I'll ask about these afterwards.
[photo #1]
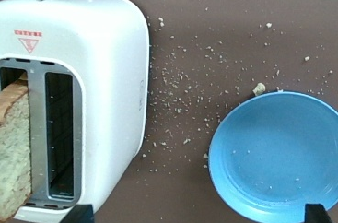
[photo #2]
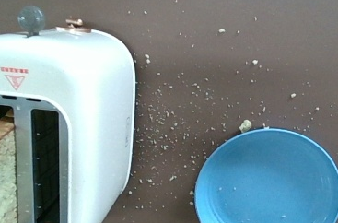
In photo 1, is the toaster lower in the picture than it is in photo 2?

no

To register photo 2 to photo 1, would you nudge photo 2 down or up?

up

